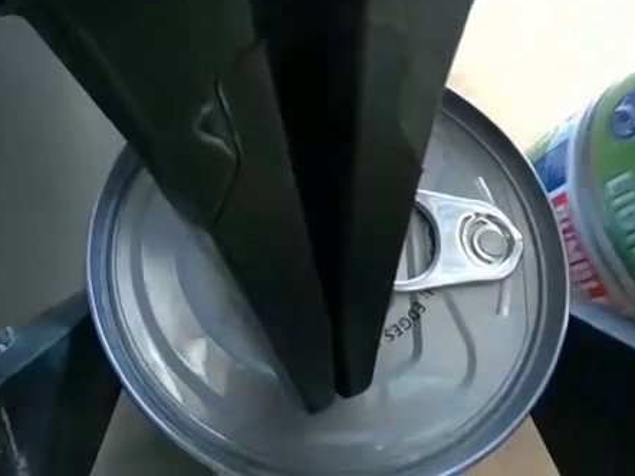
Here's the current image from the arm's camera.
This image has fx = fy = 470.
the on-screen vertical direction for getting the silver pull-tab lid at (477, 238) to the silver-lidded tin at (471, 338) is down
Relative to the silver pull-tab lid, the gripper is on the left.
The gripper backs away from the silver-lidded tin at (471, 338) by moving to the left.
